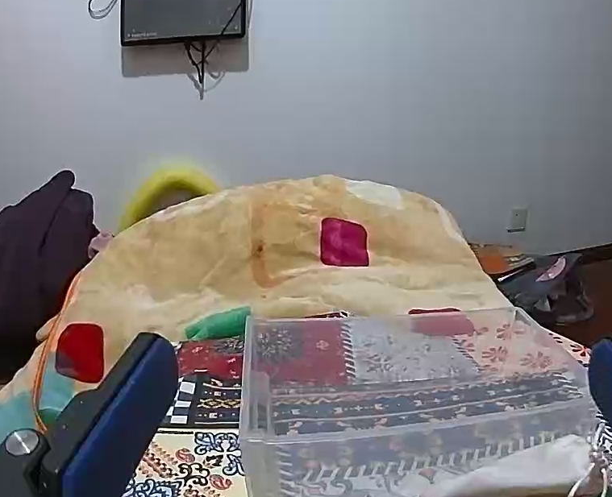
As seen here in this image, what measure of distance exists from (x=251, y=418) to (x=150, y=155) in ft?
4.592

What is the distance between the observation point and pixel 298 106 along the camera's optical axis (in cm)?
157.2

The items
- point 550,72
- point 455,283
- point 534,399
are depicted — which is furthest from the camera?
point 550,72

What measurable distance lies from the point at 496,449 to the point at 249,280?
537 mm

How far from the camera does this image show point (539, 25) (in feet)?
5.191

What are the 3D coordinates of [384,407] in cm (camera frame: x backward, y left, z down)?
(-41.8, -6.5, 14.1)

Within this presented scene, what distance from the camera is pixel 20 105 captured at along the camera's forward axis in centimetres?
141.3

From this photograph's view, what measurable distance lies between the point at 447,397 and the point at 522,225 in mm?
1646

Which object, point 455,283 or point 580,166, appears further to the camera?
point 580,166

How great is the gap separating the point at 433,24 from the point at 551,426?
1.545m

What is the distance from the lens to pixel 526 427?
0.294m

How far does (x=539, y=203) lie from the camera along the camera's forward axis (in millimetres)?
1849

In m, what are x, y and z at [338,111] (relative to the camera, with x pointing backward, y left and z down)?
(-1.597, -0.102, -0.452)

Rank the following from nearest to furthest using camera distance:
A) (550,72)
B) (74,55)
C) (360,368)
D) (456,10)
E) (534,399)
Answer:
(534,399) → (360,368) → (74,55) → (456,10) → (550,72)

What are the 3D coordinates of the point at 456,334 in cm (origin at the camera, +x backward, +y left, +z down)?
(-44.3, -13.8, 8.2)

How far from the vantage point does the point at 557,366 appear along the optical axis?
362mm

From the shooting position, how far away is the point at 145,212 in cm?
159.2

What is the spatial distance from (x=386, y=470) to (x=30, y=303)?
2.283 feet

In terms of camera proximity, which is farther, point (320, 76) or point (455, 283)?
point (320, 76)

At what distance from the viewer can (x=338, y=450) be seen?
284mm

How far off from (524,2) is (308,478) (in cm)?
181.7

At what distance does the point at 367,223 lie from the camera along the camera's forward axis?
871 millimetres
